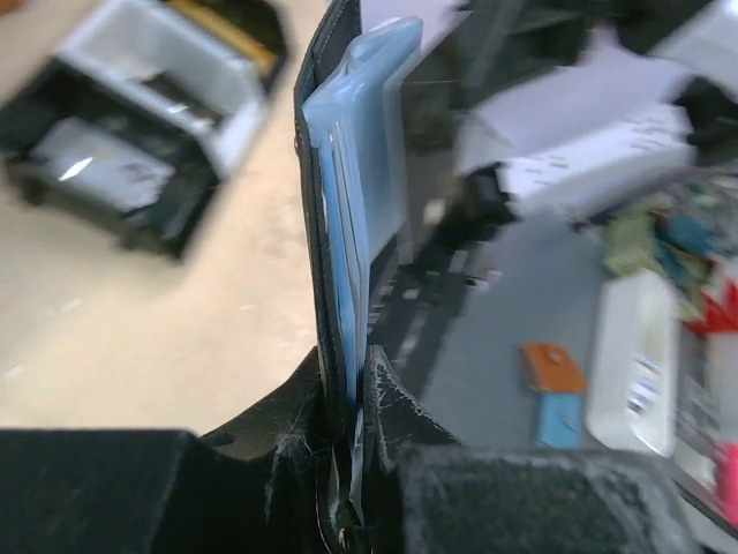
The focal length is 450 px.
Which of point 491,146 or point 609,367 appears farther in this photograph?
point 491,146

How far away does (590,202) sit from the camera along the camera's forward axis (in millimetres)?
877

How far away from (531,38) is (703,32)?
19.5cm

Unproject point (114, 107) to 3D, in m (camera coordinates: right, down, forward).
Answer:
(-0.267, -0.177, 0.455)

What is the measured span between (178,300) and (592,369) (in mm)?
672

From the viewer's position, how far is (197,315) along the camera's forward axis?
1.532 ft

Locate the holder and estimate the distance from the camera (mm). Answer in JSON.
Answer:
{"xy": [347, 221], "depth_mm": 102}

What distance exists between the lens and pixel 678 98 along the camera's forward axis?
18.93 inches

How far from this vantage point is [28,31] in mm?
467

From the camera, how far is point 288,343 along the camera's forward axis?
511 millimetres

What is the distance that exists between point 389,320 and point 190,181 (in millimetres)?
290

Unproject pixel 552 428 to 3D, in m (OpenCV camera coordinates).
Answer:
(0.261, 0.216, 0.653)

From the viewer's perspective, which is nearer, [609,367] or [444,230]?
[444,230]

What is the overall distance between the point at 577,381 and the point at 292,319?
460mm

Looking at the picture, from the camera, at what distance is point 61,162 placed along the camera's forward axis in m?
0.436

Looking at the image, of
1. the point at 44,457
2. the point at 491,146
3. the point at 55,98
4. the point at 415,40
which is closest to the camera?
the point at 44,457

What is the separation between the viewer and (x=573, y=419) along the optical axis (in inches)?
26.66

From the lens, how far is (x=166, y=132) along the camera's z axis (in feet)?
1.531
